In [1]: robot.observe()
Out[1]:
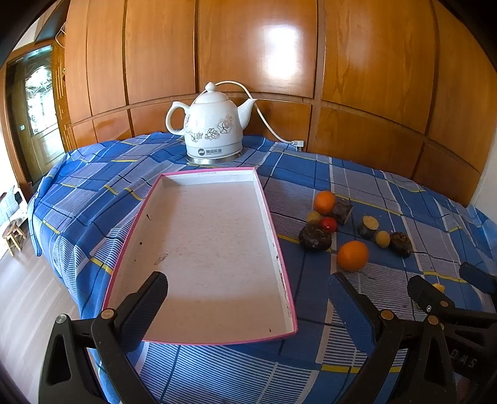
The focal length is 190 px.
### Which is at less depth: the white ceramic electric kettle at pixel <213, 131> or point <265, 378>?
point <265, 378>

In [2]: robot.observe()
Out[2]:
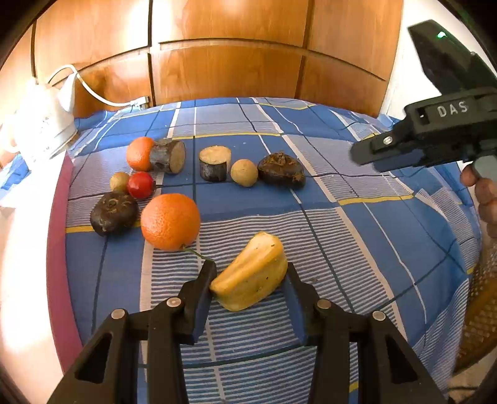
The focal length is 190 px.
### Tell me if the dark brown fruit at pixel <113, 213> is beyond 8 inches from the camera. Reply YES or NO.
NO

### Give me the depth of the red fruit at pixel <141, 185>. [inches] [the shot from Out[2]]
5.8

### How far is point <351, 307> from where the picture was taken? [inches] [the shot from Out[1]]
2.9

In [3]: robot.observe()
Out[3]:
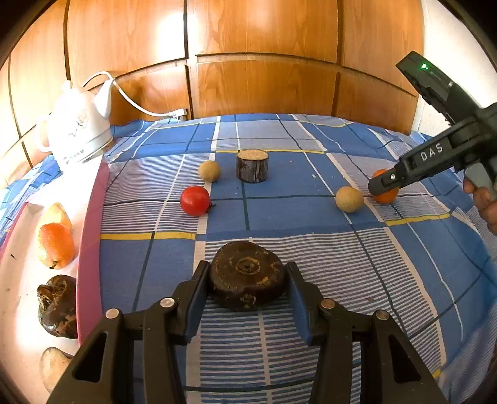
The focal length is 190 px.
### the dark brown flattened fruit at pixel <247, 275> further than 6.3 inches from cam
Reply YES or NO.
NO

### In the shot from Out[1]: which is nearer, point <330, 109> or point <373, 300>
point <373, 300>

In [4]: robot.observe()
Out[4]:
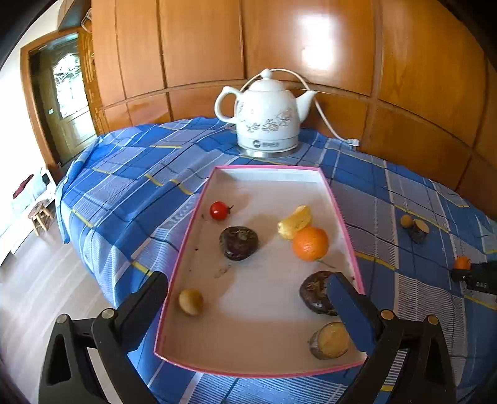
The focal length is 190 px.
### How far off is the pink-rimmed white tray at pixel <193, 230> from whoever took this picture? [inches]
9.1

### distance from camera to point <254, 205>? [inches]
11.2

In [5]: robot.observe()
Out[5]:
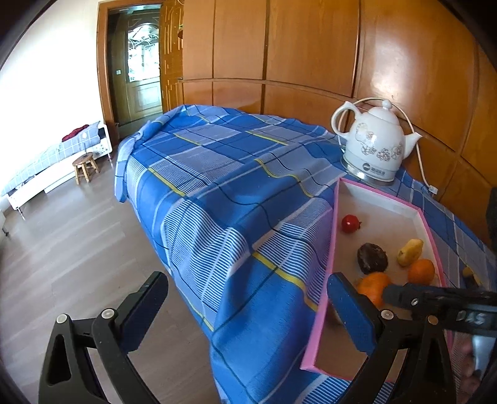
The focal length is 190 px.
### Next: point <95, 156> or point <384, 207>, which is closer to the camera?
point <384, 207>

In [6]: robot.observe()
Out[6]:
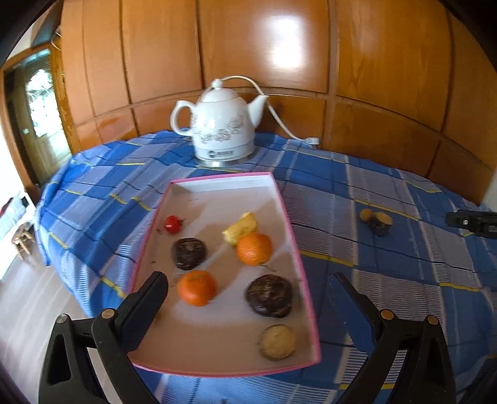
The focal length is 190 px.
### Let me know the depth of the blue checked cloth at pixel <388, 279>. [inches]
7.7

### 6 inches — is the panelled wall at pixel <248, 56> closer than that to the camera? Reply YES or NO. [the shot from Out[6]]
NO

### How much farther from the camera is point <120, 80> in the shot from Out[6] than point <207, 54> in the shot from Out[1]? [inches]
3.3

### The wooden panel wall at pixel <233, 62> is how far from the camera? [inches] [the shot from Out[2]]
13.7

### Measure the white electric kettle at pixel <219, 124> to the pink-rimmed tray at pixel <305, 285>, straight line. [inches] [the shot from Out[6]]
13.2

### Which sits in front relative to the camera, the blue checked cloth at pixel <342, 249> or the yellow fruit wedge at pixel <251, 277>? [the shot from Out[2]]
yellow fruit wedge

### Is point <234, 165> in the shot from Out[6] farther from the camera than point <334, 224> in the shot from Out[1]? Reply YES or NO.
YES

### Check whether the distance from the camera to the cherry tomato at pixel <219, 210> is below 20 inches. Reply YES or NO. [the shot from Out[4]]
YES

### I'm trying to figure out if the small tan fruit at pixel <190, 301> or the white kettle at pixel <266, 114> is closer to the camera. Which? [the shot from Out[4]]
small tan fruit

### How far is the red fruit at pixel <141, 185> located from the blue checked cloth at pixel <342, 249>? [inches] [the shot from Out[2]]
7.0

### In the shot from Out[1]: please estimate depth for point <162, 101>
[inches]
22.6

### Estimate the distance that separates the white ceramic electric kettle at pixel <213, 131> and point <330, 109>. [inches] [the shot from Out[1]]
13.2

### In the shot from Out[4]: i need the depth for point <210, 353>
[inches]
5.5

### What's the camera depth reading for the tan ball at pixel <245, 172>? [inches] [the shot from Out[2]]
6.7

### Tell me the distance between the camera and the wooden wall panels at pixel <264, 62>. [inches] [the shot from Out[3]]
13.5

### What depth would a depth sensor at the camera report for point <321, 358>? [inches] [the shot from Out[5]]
4.8

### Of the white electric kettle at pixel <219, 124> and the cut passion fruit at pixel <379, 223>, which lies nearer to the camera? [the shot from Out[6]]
cut passion fruit

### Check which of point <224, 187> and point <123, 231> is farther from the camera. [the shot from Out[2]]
point <224, 187>

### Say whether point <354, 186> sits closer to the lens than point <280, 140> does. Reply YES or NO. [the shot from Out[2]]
YES

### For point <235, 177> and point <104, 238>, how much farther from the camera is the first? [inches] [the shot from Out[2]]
1.9

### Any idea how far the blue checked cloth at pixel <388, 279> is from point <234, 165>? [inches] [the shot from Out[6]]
14.5

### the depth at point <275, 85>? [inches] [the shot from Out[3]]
15.2

